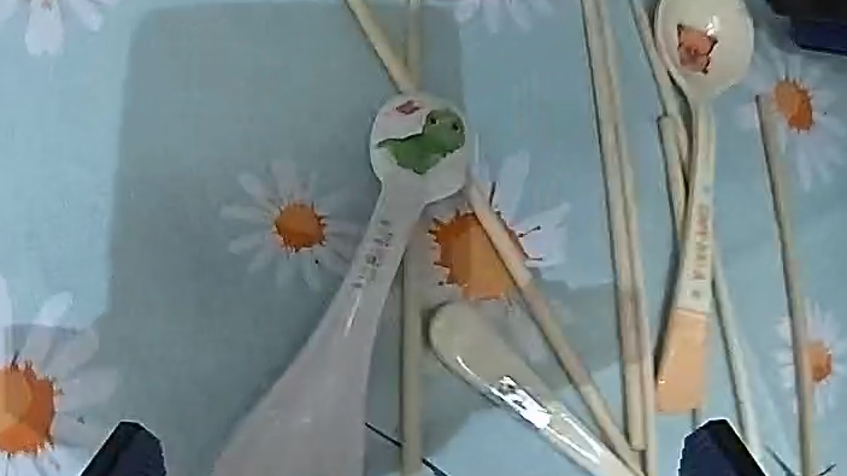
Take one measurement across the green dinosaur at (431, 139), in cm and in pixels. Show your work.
Real size ~ 2.3 cm
Edges: (395, 162), (463, 120)
Size in pixels = sqrt((463 - 395)**2 + (162 - 120)**2) = 80 px
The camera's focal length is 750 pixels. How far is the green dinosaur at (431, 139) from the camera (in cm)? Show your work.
Distance from the camera = focal length * real size / size in pixels = 750 * 2.3 / 80 = 21.6 cm
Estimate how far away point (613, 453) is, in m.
0.206
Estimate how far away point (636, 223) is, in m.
0.233
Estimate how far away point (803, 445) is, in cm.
23.1
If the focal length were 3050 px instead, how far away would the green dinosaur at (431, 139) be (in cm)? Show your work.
Distance from the camera = focal length * real size / size in pixels = 3050 * 2.3 / 80 = 87.7 cm
